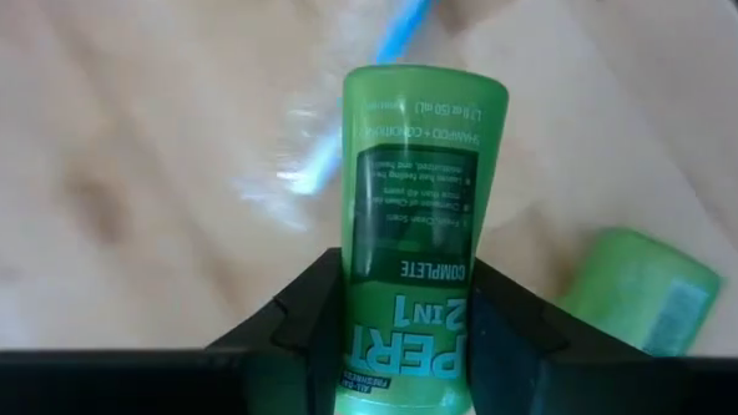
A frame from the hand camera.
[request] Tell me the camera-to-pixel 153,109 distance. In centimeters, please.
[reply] From the viewpoint of this photo, pixel 153,109 is 14.9 cm away.
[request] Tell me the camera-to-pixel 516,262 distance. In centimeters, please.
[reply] From the viewpoint of this photo, pixel 516,262 is 14.4 cm away.
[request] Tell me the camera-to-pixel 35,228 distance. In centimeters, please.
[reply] From the viewpoint of this photo, pixel 35,228 is 14.9 cm away.
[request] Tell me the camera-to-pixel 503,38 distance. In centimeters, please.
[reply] From the viewpoint of this photo, pixel 503,38 is 14.5 cm away.
